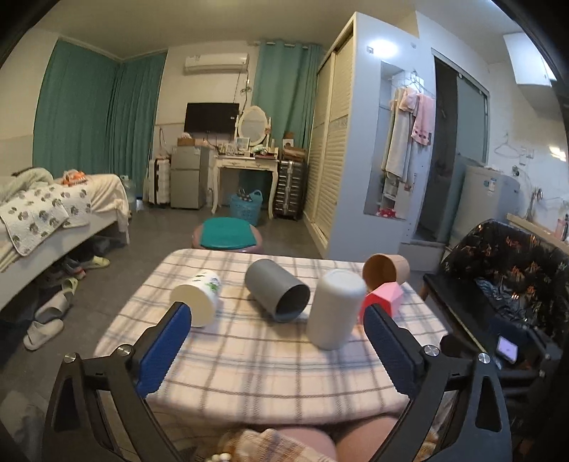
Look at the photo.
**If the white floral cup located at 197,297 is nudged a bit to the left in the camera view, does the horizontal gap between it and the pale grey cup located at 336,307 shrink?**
no

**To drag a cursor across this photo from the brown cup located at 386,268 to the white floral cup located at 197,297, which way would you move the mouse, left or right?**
left

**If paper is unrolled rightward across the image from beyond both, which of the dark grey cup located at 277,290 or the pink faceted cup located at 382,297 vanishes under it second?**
the pink faceted cup

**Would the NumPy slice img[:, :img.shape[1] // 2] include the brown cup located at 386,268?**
no

